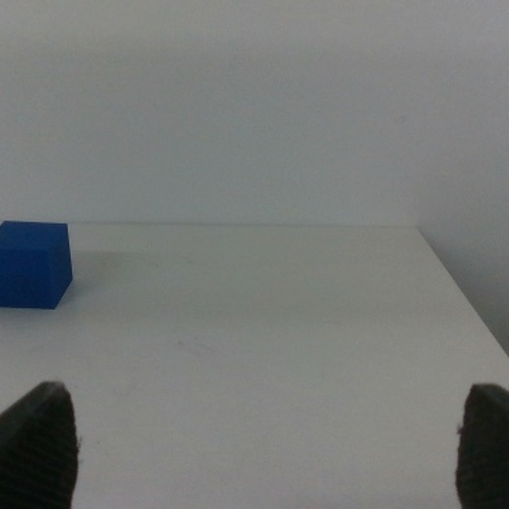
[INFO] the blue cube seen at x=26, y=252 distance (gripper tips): 15.4 in
